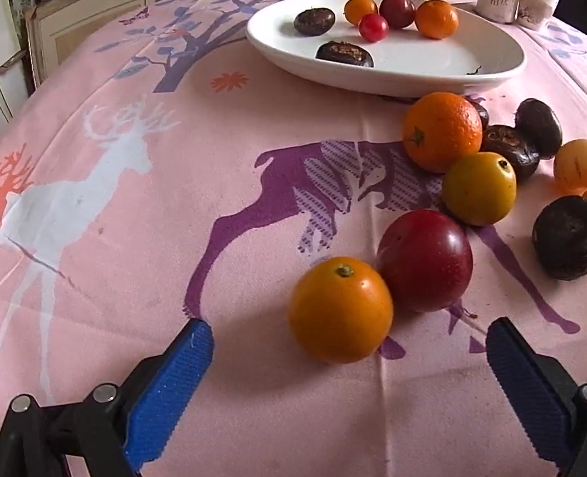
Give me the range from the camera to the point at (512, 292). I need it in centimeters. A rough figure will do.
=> 13
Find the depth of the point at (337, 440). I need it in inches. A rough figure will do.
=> 4
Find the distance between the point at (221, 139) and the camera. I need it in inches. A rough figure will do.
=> 8
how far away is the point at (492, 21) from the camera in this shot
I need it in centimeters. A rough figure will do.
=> 37
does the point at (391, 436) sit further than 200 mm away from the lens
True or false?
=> false
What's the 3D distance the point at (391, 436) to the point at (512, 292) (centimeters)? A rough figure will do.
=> 8
